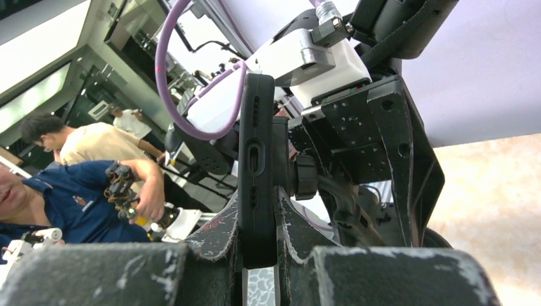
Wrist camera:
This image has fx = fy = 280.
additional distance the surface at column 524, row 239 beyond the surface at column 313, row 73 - 20.4 centimeters.
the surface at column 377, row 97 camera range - 17.9 centimeters.
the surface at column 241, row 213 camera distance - 9.8 centimeters.
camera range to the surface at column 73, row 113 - 476.8 centimeters.
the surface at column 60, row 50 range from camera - 414.3 centimeters.
